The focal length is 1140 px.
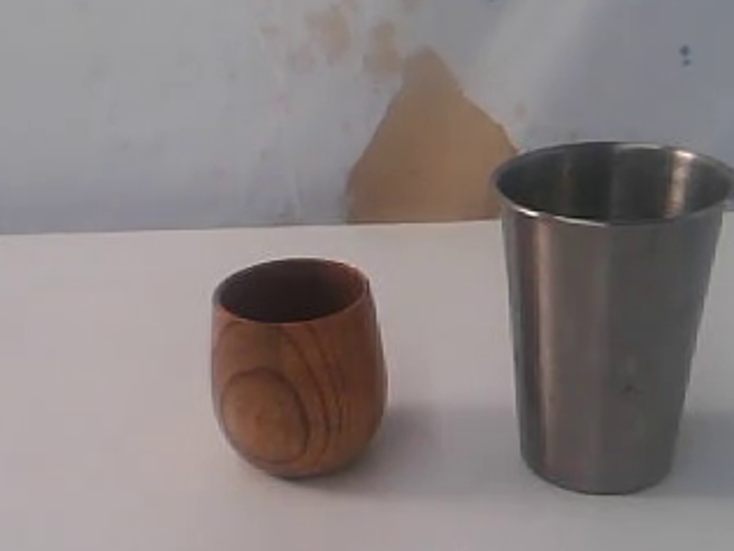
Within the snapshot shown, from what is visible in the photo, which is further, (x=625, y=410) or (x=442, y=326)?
(x=442, y=326)

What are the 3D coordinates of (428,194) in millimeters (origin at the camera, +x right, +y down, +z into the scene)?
(42, -56, 797)

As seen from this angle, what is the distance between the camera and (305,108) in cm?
76.9

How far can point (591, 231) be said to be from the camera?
403 millimetres

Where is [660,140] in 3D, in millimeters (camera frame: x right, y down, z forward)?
(190, -87, 780)

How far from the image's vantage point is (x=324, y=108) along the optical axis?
2.525 feet

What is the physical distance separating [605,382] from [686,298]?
0.042m

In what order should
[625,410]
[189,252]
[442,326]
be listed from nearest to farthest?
[625,410] → [442,326] → [189,252]

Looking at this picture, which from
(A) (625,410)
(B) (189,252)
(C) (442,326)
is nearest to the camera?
(A) (625,410)

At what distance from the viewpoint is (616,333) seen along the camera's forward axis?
42.3cm

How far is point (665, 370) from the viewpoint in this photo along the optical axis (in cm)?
43.8

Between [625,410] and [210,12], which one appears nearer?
[625,410]

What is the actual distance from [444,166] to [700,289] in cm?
37.4

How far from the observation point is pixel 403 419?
52.9cm

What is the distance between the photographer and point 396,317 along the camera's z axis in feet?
2.055

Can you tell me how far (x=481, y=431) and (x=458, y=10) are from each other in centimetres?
32.7

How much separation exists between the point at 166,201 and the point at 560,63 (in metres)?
0.279

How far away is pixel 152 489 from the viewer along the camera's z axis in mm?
477

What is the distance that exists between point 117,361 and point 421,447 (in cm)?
17.7

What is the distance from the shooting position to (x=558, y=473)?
1.549ft

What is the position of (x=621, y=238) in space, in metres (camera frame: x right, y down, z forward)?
(0.086, -0.012, 0.402)

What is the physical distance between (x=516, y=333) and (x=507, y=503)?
0.069m

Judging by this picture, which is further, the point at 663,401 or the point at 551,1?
the point at 551,1
